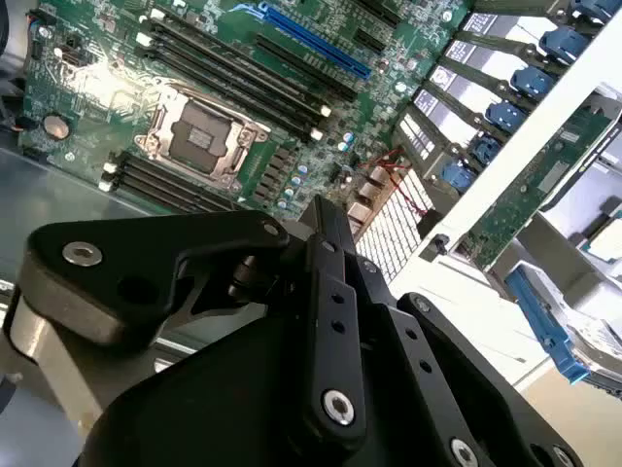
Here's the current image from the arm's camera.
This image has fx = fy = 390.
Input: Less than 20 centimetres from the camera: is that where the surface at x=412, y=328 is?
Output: Yes
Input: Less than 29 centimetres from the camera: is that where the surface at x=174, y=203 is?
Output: No
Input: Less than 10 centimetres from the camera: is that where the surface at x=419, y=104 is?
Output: No
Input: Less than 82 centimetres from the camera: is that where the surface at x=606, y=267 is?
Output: Yes
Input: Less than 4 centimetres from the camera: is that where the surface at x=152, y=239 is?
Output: No
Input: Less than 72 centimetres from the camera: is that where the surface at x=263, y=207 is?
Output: Yes
